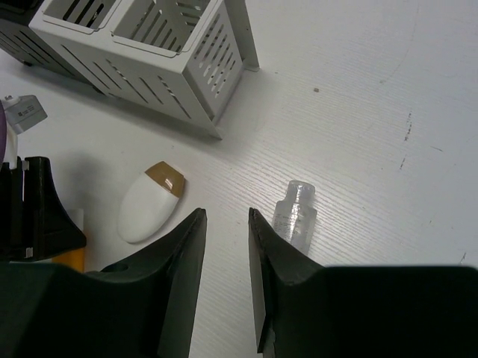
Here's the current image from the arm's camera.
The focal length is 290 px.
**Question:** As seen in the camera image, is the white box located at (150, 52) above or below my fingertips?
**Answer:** The white box located at (150, 52) appears above the fingertips in the camera image.

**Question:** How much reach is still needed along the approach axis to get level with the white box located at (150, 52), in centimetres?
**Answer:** I'd say 15.8 centimetres.

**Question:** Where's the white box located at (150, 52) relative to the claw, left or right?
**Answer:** My answer: left.

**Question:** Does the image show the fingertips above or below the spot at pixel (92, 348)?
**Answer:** The fingertips appear above the spot at pixel (92, 348) in the image.

